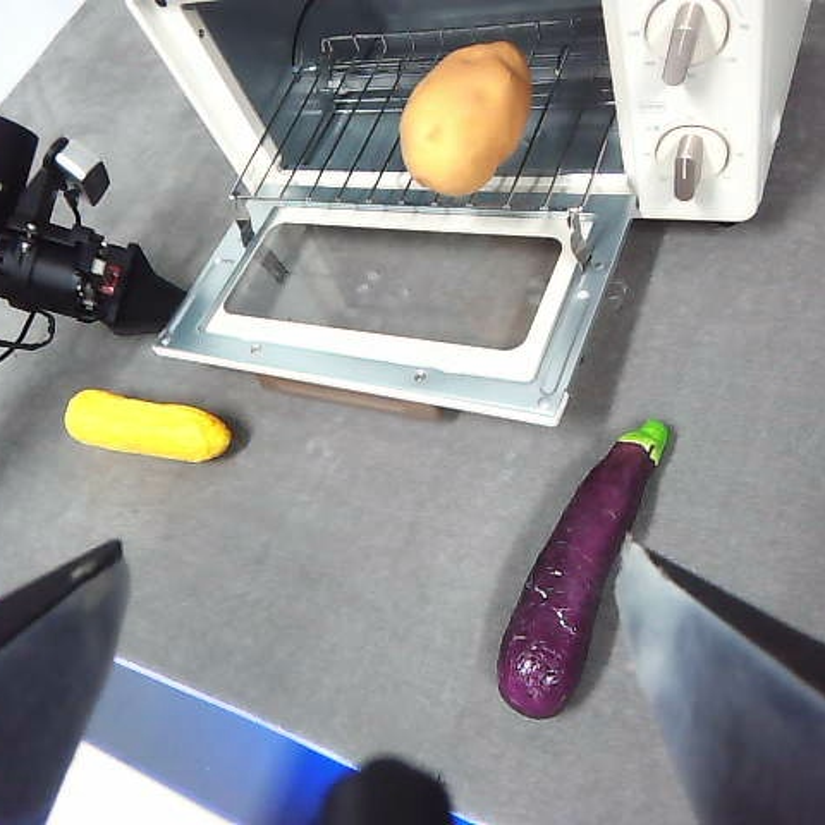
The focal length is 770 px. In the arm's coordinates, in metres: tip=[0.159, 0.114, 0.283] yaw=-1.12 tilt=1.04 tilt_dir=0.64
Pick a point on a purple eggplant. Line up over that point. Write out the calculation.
Purple eggplant: at (542, 653)
Where the gripper would land: (558, 821)
Error right in the picture: about 0.005 m (as if seen from straight overhead; perspective puts the point's pixel left of the landing spot)
Error up in the picture: about 0.061 m
Picture right, in the arm's axes = (cos(yaw), sin(yaw)) = (cos(-1.12), sin(-1.12)) = (0.436, -0.900)
Picture up, in the arm's axes = (-sin(yaw), cos(yaw)) = (0.900, 0.436)
Move = error right * picture right + error up * picture up = 0.005 * (0.436, -0.900) + 0.061 * (0.900, 0.436) = (0.057, 0.022) m
Goal = tip + move = (0.159, 0.114) + (0.057, 0.022) = (0.216, 0.136) m
Distance to move = sqrt(0.057^2 + 0.022^2) = 0.061 m
Lined up before moving (within 0.02 m)? 0.061 >= 0.02, so no
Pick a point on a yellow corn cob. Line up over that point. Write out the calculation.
Yellow corn cob: at (103, 420)
Where the gripper would land: (558, 821)
Error right in the picture: about -0.272 m
Error up in the picture: about 0.252 m
Picture right, in the arm's axes = (cos(yaw), sin(yaw)) = (cos(-1.12), sin(-1.12)) = (0.436, -0.900)
Picture up, in the arm's axes = (-sin(yaw), cos(yaw)) = (0.900, 0.436)
Move = error right * picture right + error up * picture up = -0.272 * (0.436, -0.900) + 0.252 * (0.900, 0.436) = (0.108, 0.355) m
Goal = tip + move = (0.159, 0.114) + (0.108, 0.355) = (0.267, 0.469) m
Distance to move = sqrt(0.108^2 + 0.355^2) = 0.371 m
Lined up before moving (within 0.02 m)? 0.371 >= 0.02, so no
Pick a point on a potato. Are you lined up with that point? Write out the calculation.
Potato: at (466, 116)
Where the gripper would land: (558, 821)
Error right in the picture: about 0.009 m (as if seen from straight overhead; perspective puts the point's pixel left of the landing spot)
Error up in the picture: about 0.328 m
Picture right, in the arm's axes = (cos(yaw), sin(yaw)) = (cos(-1.12), sin(-1.12)) = (0.436, -0.900)
Picture up, in the arm's axes = (-sin(yaw), cos(yaw)) = (0.900, 0.436)
Move = error right * picture right + error up * picture up = 0.009 * (0.436, -0.900) + 0.328 * (0.900, 0.436) = (0.299, 0.135) m
Goal = tip + move = (0.159, 0.114) + (0.299, 0.135) = (0.458, 0.249) m
Distance to move = sqrt(0.299^2 + 0.135^2) = 0.328 m
Lined up (within 0.02 m)? 0.328 >= 0.02, so no
